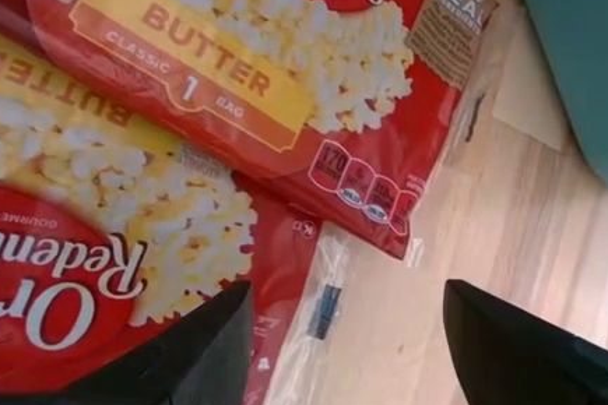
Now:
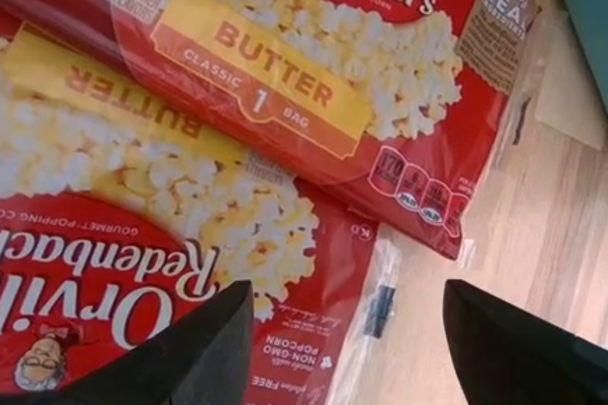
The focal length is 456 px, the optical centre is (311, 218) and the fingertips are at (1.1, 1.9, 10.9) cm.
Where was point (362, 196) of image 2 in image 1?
[304, 191]
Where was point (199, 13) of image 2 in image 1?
out of view
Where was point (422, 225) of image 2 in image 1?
[367, 223]
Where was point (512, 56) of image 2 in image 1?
[466, 51]
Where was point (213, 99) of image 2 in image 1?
[139, 85]
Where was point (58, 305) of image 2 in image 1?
out of view
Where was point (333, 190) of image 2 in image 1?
[272, 184]
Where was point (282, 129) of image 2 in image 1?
[214, 118]
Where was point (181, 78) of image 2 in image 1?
[103, 62]
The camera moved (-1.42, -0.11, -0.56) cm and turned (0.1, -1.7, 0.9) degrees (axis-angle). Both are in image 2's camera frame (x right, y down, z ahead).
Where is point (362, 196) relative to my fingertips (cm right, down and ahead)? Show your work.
Match in image 1: (304, 191)
Lens distortion: small
Corrected for the turn = (304, 191) rotated by (-0.1, 1.7, -0.9) degrees = (317, 192)
Disparity in x = 317 - 362 = -45 px
Pixels from centre = 317 - 311 = 6 px
Depth = (focal length × move right - pixels from centre × move ahead) / disparity = (456 × (-1.42) - 6 × (-0.56)) / (-45) = (-647.52 - (-3.36)) / (-45) = -644.16 / (-45) = 14.3 cm
Right of the camera = (x - centre x) × depth / focal length = (362 - 311) × 14.3 / 456 = 1.6 cm
Down from the camera = (y - centre y) × depth / focal length = (196 - 218) × 14.3 / 456 = -0.7 cm
Offset = (right, down, depth) - fingertips = (1.6, -0.7, 14.3) - (1.1, 1.9, 10.9) = (0.5, -2.6, 3.4) cm
If I closed now, would that point be between the fingertips? no
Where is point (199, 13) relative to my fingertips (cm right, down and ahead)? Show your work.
Match in image 1: out of view, so can't triangulate
Estimated depth ≈ 11.8 cm
Right of the camera = (x - centre x) × depth / focal length = (199 - 311) × 11.8 / 456 = -2.9 cm
Down from the camera = (y - centre y) × depth / focal length = (13 - 218) × 11.8 / 456 = -5.3 cm
Offset = (right, down, depth) - fingertips = (-2.9, -5.3, 11.8) - (1.1, 1.9, 10.9) = (-4.0, -7.2, 0.9) cm
If I closed now, would that point be between the fingertips? no
